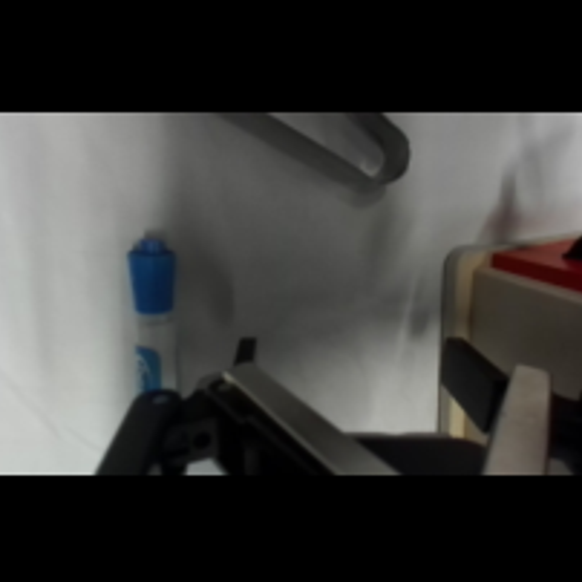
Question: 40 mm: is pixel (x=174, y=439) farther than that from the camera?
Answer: yes

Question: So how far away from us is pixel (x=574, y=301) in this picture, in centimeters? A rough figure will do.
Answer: about 13 cm

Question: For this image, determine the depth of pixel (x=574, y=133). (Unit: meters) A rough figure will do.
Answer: about 0.17 m

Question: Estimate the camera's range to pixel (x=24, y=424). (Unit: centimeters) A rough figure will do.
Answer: about 16 cm

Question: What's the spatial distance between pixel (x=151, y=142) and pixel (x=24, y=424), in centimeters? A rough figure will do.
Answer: about 14 cm

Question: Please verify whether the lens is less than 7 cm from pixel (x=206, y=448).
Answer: no

